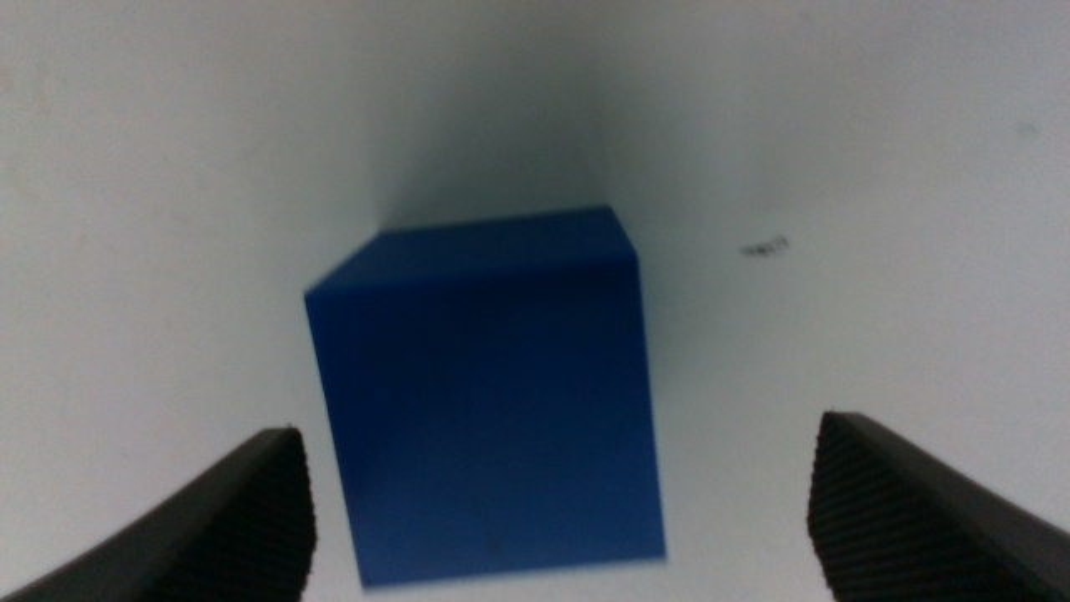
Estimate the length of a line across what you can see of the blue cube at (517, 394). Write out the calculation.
Real size ≈ 5.3 cm
Opposite edges: (328, 413), (647, 381)
Size in the image = sqrt((647 - 328)^2 + (413 - 381)^2) = 321 px
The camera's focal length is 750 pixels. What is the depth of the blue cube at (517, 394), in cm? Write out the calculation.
Distance = focal length * real size / size in the image = 750 * 5.3 / 321 = 12.4 cm
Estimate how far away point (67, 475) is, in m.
0.167
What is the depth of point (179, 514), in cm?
9.4
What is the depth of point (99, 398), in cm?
16.4
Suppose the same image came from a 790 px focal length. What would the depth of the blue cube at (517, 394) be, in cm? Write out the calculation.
Distance = focal length * real size / size in the image = 790 * 5.3 / 321 = 13.0 cm
